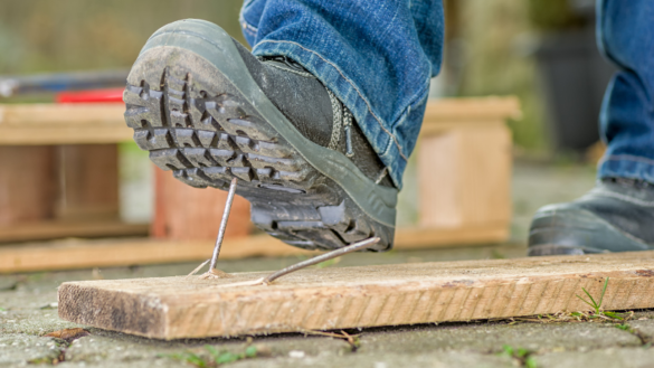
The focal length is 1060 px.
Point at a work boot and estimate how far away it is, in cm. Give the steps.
Position in the image: (259, 138)
Edge pixels: (139, 55), (394, 229)
Size in pixels = √((394 − 139)² + (229 − 55)²) = 309 px
True size ≈ 26.5 cm
Depth = focal length × true size ÷ size in pixels = 1060 × 26.5 ÷ 309 = 90.9 cm
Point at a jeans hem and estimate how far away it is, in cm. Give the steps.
Position in the image: (348, 98)
Edge pixels: (263, 40), (406, 161)
Size in pixels = √((406 − 263)² + (161 − 40)²) = 187 px
True size ≈ 17.3 cm
Depth = focal length × true size ÷ size in pixels = 1060 × 17.3 ÷ 187 = 98.1 cm
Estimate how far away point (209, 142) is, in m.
0.887
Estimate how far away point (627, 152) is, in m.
1.176
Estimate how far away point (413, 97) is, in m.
1.022
